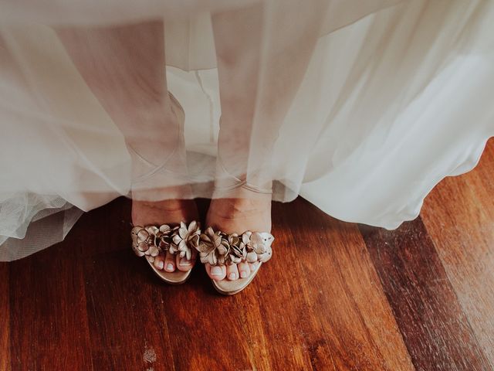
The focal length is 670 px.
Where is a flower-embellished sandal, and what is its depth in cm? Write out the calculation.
Position in the image: (234, 254)
Opposite edges: (201, 259), (271, 249)
Apparent span = √((271 - 201)² + (259 - 249)²) = 71 px
Physical span ≈ 10.5 cm
Distance from the camera = focal length · physical span / apparent span = 670 · 10.5 / 71 = 99.1 cm
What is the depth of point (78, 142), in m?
0.888
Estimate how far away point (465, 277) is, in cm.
104.7
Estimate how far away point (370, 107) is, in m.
0.881
